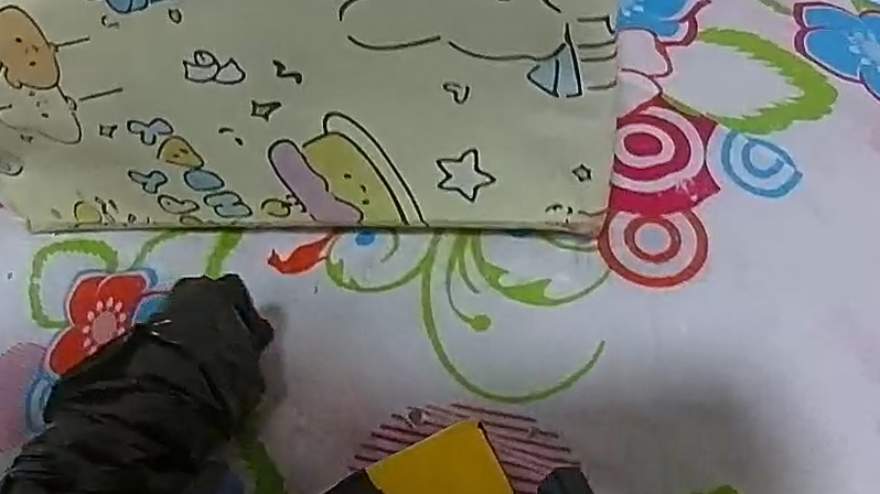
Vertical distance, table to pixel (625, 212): 0cm
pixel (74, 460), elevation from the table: 4cm
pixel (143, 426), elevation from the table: 4cm
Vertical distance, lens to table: 13cm
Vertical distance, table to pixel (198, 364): 4cm
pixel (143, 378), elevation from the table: 4cm
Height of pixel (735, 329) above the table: 0cm
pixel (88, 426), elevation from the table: 4cm
